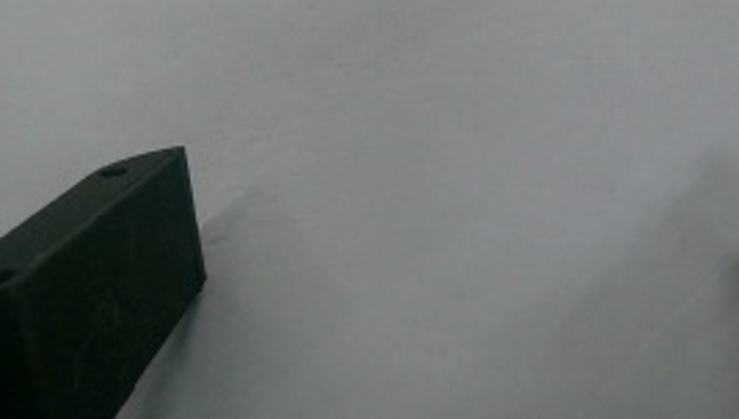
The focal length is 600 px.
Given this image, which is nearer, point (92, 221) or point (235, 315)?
point (92, 221)

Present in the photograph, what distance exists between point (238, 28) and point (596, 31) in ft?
0.24

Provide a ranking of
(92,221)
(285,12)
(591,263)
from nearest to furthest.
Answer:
(92,221)
(591,263)
(285,12)

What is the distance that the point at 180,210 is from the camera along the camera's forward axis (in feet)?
0.29

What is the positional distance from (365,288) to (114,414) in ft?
0.13

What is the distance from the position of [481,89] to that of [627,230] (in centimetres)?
3.8

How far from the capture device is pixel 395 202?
0.10 m

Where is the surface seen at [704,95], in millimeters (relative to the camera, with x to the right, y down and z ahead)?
(65, -22, 108)

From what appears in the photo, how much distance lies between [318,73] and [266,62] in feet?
0.04

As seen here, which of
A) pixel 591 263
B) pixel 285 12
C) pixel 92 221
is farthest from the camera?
pixel 285 12

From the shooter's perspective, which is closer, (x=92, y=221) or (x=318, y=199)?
(x=92, y=221)

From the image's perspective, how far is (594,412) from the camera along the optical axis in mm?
89

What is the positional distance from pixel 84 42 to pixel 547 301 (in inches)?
3.98

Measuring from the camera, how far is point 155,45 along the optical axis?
0.12 m

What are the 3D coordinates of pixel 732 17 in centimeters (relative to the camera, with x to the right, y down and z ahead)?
(7.5, -4.0, 11.4)

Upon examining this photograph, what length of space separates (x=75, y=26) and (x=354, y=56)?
5.6 centimetres

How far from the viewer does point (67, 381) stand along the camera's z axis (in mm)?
67

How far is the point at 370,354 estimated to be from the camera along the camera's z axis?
0.10m

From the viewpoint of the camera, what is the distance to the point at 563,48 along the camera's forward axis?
0.11 metres

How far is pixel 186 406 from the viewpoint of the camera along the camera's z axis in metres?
0.10

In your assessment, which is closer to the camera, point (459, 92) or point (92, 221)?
point (92, 221)

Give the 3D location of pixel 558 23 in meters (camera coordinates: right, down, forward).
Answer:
(0.038, -0.038, 0.117)

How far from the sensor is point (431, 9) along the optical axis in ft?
0.39
